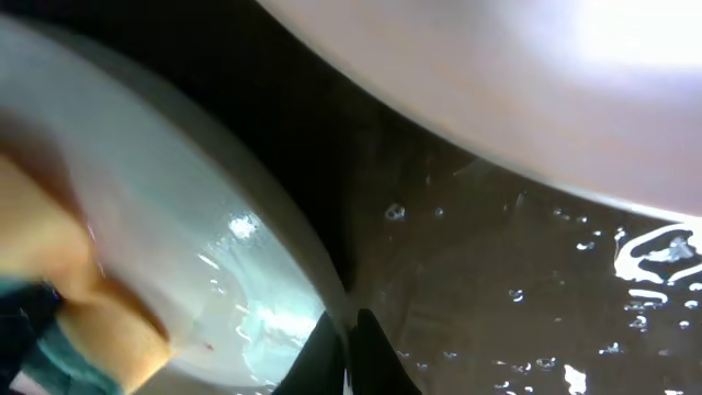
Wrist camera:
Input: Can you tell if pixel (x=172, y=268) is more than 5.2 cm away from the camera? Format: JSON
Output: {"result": true}
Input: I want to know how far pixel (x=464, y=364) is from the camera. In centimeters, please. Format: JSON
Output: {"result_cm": 10.5}
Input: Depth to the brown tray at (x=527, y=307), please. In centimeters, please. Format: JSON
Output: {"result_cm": 8.7}
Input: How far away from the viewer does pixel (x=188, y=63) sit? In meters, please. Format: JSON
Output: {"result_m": 0.081}
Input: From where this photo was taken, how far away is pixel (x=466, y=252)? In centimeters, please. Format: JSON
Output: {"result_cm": 8.4}
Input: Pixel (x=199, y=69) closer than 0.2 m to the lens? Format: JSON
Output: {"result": true}
